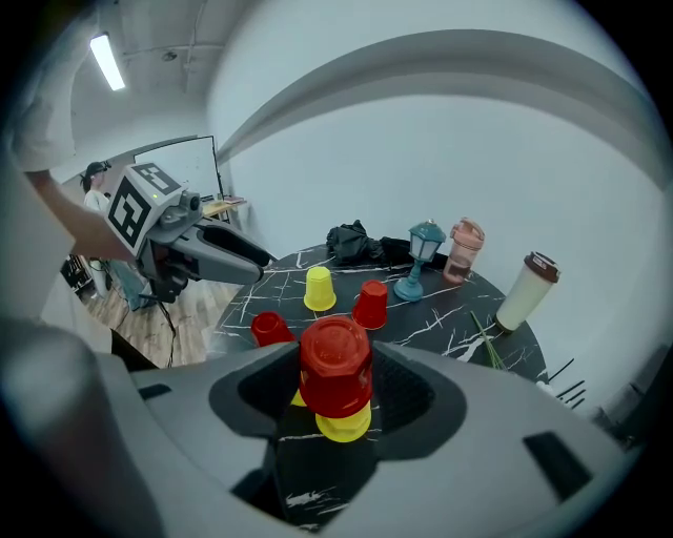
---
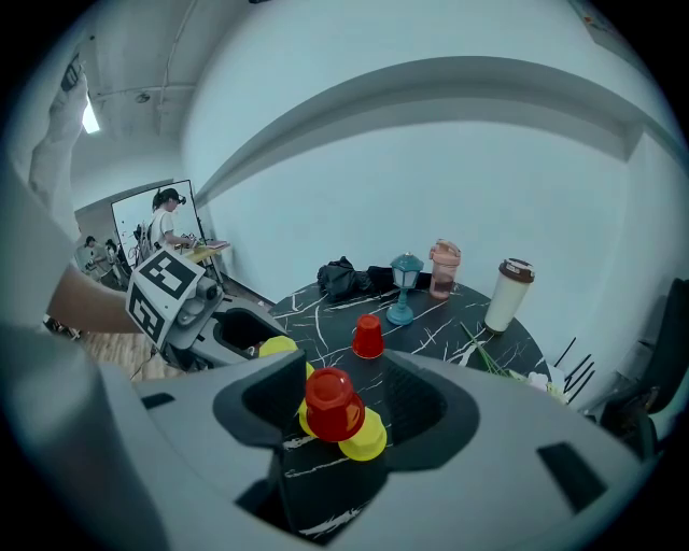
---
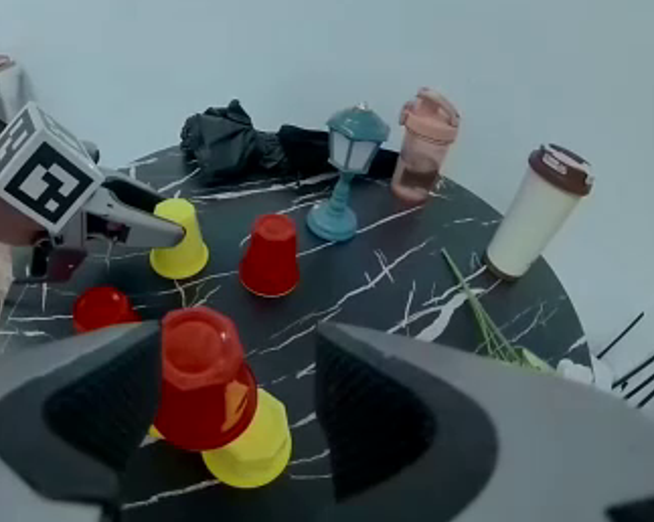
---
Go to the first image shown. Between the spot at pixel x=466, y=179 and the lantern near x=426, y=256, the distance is 39.4 centimetres.
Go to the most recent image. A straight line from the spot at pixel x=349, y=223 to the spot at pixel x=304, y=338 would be 18.8 centimetres long.
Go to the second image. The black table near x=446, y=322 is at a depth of 39.8 centimetres.
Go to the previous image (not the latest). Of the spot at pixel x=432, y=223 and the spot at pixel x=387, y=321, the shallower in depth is the spot at pixel x=387, y=321.
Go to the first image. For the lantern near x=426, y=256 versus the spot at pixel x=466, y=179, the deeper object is the spot at pixel x=466, y=179.
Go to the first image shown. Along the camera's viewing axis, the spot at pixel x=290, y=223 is 129.7 centimetres out.
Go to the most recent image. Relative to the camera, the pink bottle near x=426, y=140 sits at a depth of 48.4 centimetres.
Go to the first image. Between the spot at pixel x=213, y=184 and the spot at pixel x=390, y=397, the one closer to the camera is the spot at pixel x=390, y=397.
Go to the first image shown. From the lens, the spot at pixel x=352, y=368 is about 9.6 centimetres away.
